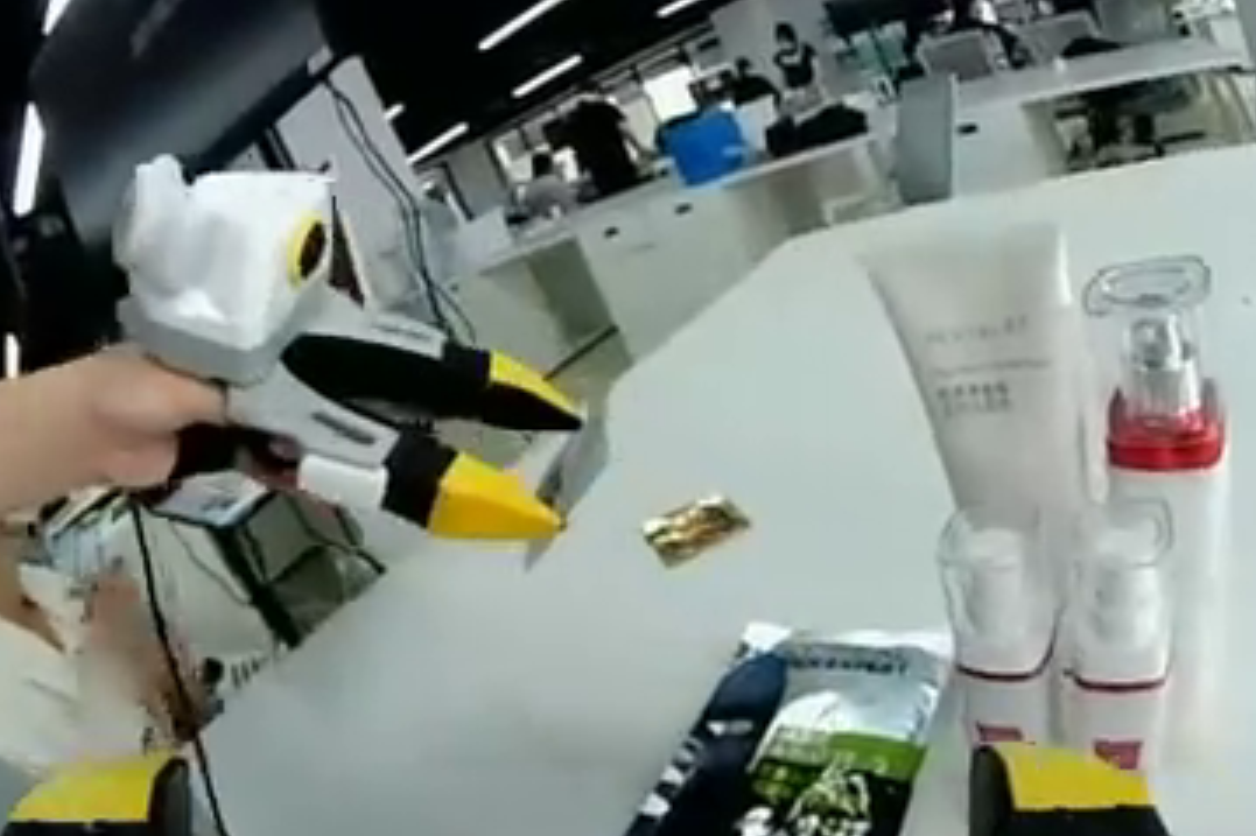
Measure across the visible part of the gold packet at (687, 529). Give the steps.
Actual size ≈ 6.1 cm
Opposite edges: (655, 548), (731, 505)
Apparent size = sqrt((731 - 655)^2 + (548 - 505)^2) = 87 px
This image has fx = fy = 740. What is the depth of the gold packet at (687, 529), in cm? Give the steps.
Distance from the camera = focal length * actual size / apparent size = 740 * 6.1 / 87 = 51.9 cm
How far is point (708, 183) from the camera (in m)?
2.750
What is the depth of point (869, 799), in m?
0.241
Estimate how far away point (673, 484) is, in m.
0.578
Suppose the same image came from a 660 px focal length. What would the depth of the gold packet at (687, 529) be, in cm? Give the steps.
Distance from the camera = focal length * actual size / apparent size = 660 * 6.1 / 87 = 46.3 cm
